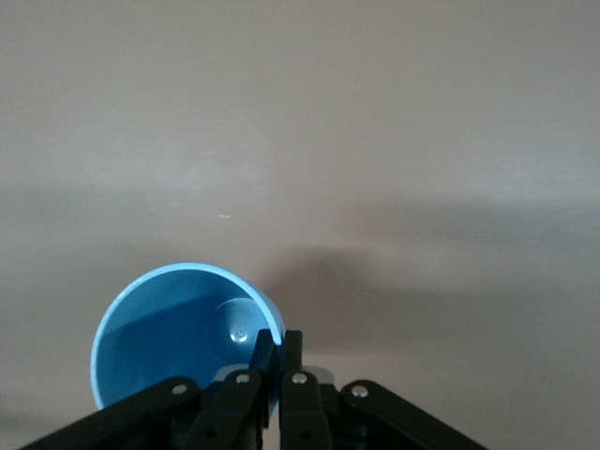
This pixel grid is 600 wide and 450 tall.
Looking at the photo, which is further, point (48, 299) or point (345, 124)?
point (48, 299)

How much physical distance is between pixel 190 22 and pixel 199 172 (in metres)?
0.116

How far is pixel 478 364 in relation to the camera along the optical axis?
11.45 inches

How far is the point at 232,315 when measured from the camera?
233mm

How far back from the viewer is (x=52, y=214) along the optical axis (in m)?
0.298

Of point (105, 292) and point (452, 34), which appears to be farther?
point (105, 292)

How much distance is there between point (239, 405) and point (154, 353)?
0.312 ft

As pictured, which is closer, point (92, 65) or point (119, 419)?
point (119, 419)

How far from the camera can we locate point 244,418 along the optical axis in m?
0.095

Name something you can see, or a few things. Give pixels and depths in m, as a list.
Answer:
- small light-blue tapered plastic cup (178, 334): 0.196 m

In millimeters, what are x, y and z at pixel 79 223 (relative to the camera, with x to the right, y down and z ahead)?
(-185, -5, 297)

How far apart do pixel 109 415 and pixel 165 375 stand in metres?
0.092

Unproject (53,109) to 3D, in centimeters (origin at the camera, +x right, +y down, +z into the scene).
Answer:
(-20.1, -9.7, 29.0)

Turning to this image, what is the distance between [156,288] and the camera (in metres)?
0.171

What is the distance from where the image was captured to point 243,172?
287mm

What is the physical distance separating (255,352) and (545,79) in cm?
28.7

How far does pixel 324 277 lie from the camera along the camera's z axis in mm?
291

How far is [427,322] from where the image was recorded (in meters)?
0.290
